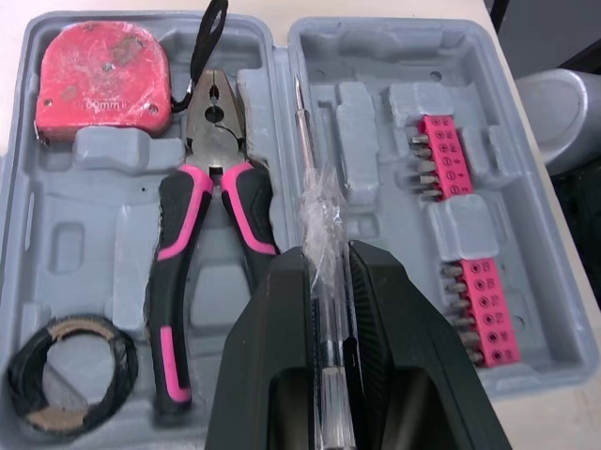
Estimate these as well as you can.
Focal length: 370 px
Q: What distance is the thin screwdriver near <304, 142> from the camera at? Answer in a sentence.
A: The thin screwdriver near <304, 142> lies at roughly 135 mm from the camera.
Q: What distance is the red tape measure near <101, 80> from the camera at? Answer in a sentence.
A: The red tape measure near <101, 80> lies at roughly 174 mm from the camera.
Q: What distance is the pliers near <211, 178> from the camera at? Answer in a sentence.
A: The pliers near <211, 178> lies at roughly 172 mm from the camera.
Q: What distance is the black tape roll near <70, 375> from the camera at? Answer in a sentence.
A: The black tape roll near <70, 375> lies at roughly 145 mm from the camera.
